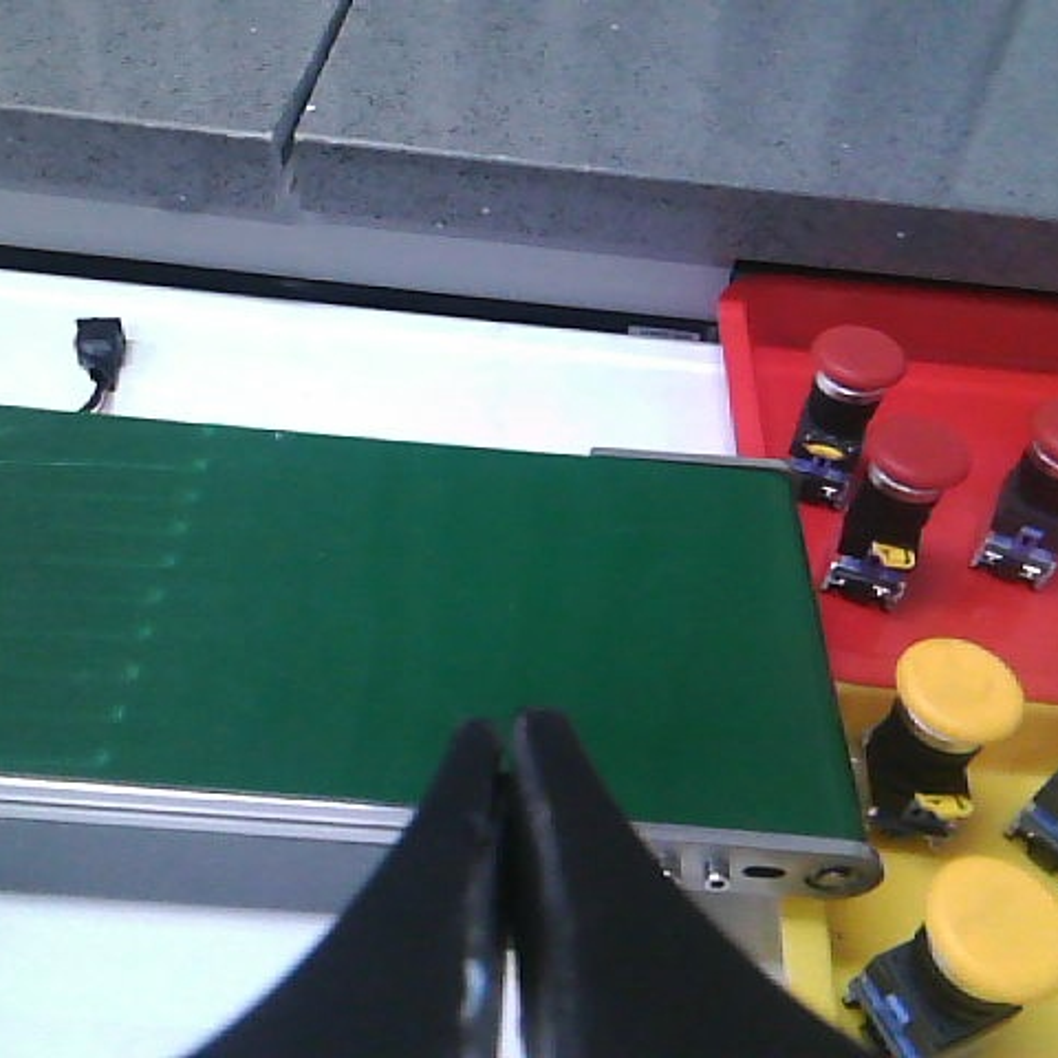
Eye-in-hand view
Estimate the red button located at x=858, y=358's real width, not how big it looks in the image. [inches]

1.4

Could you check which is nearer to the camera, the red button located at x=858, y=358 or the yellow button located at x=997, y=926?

yellow button

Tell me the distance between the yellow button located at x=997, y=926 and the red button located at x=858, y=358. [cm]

23.3

